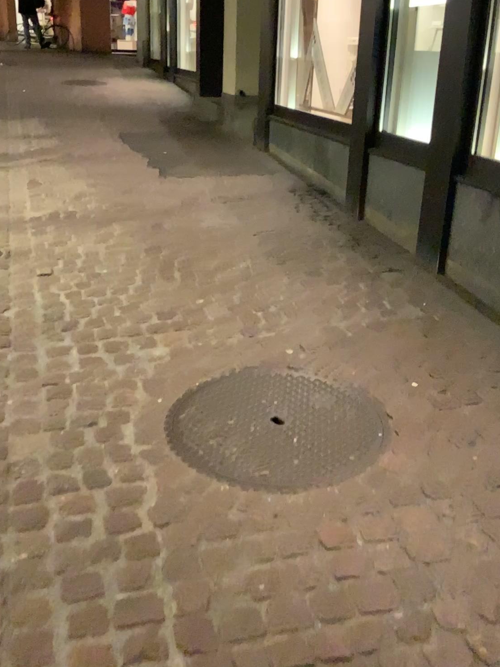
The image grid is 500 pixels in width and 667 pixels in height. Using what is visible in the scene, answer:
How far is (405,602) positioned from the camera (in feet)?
5.47

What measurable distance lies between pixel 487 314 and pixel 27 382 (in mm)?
1955

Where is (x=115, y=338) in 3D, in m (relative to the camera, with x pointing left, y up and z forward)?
(0.54, -0.02, 2.87)

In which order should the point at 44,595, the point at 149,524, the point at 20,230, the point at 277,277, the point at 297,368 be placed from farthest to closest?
the point at 20,230 > the point at 277,277 > the point at 297,368 > the point at 149,524 > the point at 44,595

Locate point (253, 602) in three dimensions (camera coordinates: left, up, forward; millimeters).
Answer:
(-9, -613, 1666)

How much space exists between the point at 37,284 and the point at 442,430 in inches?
78.1

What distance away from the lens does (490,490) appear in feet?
6.71

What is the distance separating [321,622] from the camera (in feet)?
5.30

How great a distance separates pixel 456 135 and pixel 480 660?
2550 millimetres

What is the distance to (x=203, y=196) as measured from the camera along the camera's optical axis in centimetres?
487

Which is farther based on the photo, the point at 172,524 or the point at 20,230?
the point at 20,230

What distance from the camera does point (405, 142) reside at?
159 inches

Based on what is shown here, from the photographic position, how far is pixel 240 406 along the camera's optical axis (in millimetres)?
2457

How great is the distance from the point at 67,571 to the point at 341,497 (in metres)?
0.75

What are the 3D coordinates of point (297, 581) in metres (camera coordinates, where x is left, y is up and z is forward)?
(-0.11, -0.59, 1.72)

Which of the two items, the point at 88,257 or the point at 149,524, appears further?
the point at 88,257

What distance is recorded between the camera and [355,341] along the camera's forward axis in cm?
288

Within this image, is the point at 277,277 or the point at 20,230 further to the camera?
the point at 20,230

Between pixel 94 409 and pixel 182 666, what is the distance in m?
1.06

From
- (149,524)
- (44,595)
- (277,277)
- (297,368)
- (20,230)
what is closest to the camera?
(44,595)

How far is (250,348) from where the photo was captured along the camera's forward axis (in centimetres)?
283

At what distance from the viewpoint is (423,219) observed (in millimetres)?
3740

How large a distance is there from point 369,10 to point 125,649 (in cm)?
378
